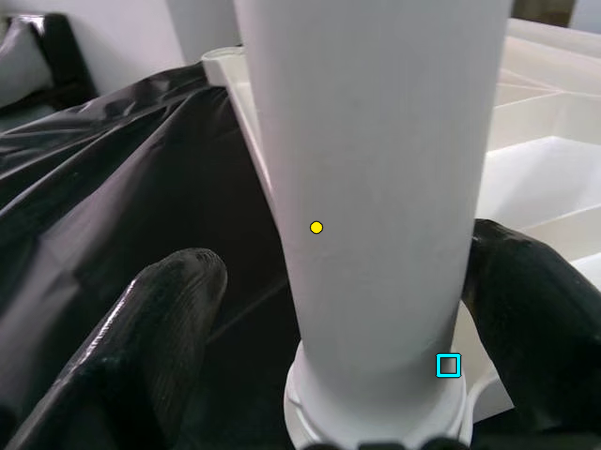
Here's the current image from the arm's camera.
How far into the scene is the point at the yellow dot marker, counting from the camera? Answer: 6.2 cm.
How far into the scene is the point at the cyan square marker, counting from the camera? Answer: 8.5 cm.
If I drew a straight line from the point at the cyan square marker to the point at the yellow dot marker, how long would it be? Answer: 4.9 cm.
